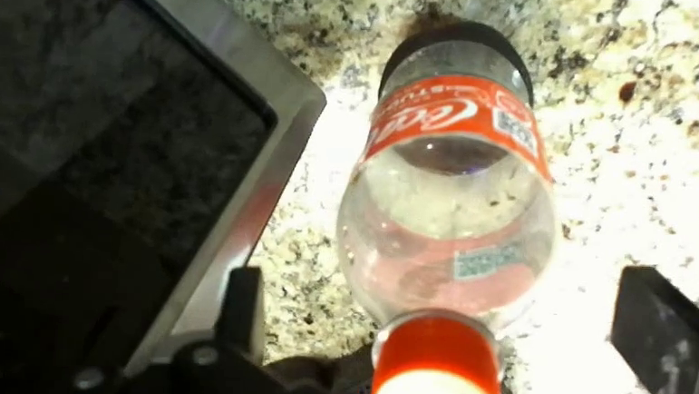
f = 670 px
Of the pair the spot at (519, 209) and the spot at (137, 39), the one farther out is the spot at (137, 39).
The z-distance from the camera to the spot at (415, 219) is 21.2 centimeters.
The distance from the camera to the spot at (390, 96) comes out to 26.0 centimeters.
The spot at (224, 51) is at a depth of 27.5 centimeters.
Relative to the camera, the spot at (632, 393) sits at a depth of 42.2 centimeters.
